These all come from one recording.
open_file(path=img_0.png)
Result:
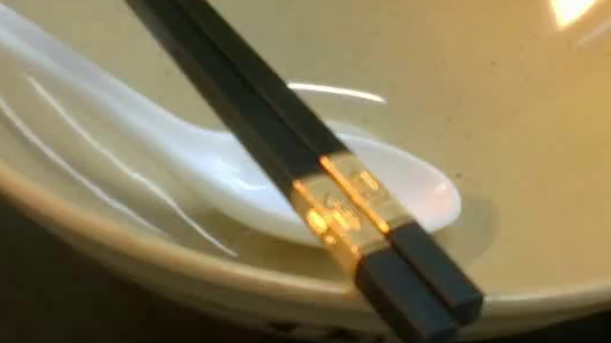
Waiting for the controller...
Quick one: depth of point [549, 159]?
Approximately 0.287 m
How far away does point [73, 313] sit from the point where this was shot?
Approximately 0.264 m
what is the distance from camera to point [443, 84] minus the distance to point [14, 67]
Approximately 0.084 m
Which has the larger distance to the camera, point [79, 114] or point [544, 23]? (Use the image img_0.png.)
Point [544, 23]
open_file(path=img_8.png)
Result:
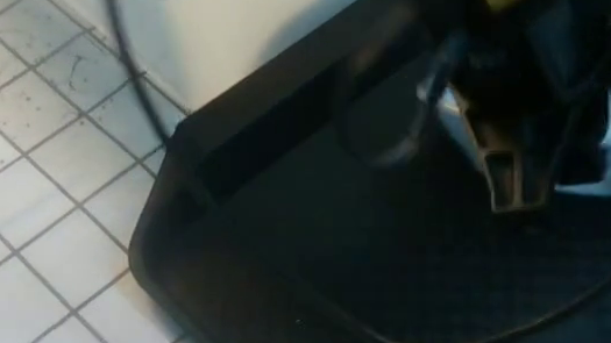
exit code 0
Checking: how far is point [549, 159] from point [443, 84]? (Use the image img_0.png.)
Approximately 0.045 m
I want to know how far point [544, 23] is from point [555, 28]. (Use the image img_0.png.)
Approximately 0.004 m
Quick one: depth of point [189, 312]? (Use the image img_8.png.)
Approximately 0.505 m
